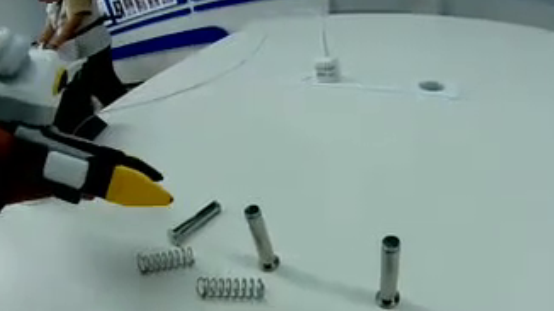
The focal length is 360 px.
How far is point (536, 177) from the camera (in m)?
0.28
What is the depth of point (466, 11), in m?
0.79
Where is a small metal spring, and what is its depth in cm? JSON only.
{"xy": [211, 286], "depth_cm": 27.5}
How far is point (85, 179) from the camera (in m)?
0.24
